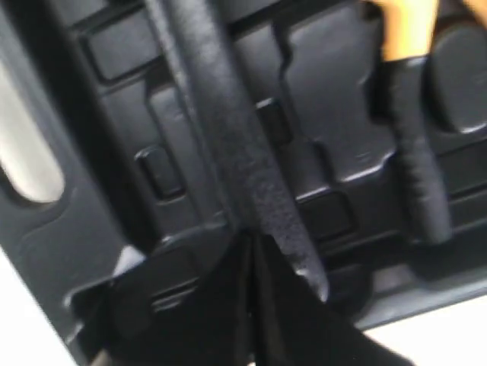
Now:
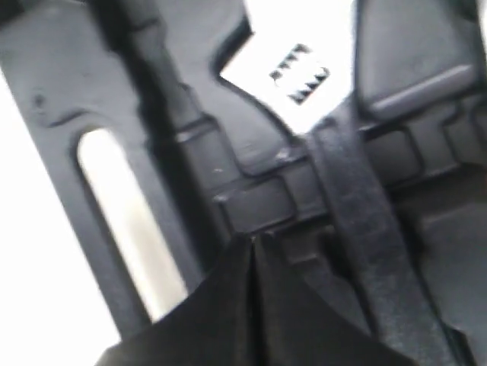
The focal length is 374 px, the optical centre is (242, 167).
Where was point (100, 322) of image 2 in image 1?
out of view
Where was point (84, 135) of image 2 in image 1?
out of view
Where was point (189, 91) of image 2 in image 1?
out of view
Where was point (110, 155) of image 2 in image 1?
out of view
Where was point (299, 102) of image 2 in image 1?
out of view
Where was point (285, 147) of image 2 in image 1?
out of view
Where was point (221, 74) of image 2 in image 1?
out of view
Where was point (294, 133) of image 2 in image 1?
out of view
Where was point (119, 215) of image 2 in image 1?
out of view
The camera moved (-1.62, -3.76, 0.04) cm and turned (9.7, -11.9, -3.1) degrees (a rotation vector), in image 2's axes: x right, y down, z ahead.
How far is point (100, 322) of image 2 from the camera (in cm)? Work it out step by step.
In image 1: out of view, so can't triangulate
Estimated depth ≈ 19.1 cm
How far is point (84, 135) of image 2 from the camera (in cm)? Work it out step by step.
In image 1: out of view, so can't triangulate
Estimated depth ≈ 15.5 cm
